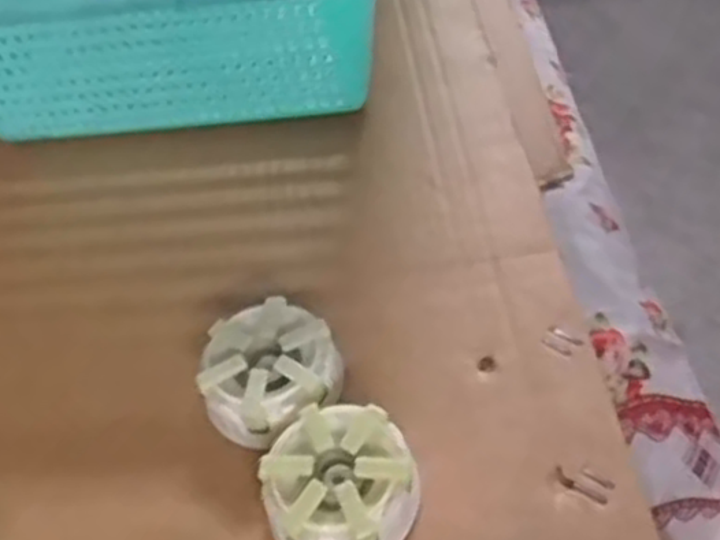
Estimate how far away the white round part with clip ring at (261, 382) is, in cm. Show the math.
Edge pixels: (203, 402), (336, 343)
Physical span ≈ 6.4 cm
Span in pixels = √((336 - 203)² + (402 - 343)²) = 145 px
Focal length ≈ 920 px
Depth = focal length × physical span / span in pixels = 920 × 6.4 / 145 = 40.6 cm
